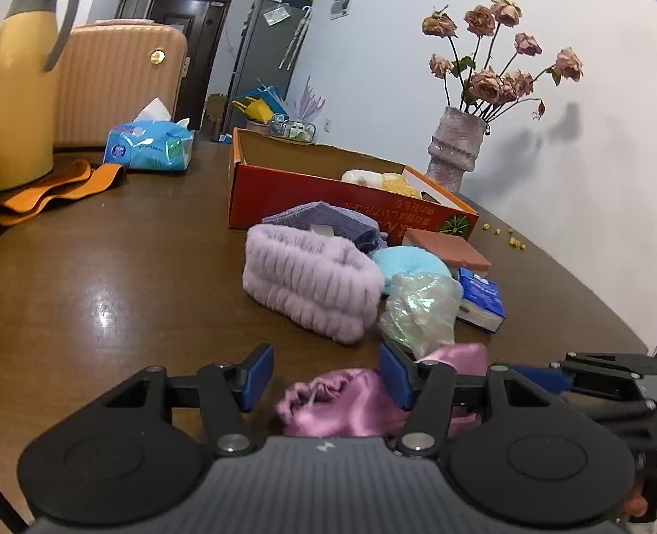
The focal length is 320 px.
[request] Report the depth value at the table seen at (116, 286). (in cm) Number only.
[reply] 20
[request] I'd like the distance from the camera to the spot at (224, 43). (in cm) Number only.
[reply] 351
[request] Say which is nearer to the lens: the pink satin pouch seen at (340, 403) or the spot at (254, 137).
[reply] pink satin pouch seen at (340, 403)
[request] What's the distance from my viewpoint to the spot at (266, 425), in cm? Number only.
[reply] 15
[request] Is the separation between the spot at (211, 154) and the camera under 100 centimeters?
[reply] Yes
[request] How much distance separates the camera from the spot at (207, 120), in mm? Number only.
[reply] 3769
